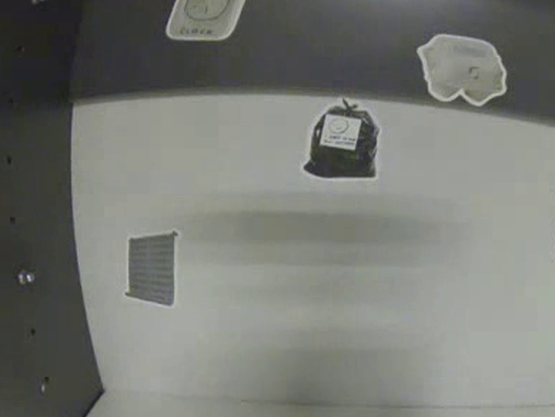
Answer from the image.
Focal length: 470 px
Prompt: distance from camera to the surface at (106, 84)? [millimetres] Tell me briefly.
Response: Relative to the camera, the surface at (106, 84) sits at a depth of 221 millimetres.

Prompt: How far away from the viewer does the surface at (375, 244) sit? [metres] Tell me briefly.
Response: The surface at (375, 244) sits 0.228 metres from the camera.

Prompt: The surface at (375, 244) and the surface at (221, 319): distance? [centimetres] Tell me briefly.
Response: Going straight from the surface at (375, 244) to the surface at (221, 319) covers 9.9 centimetres.

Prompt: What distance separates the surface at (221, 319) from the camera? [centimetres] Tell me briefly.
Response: From where the picture was taken, the surface at (221, 319) is about 25.3 centimetres away.

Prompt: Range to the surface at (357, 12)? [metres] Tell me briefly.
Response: The z-distance from the camera to the surface at (357, 12) is 0.197 metres.

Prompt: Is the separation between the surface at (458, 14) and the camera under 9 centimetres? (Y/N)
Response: N

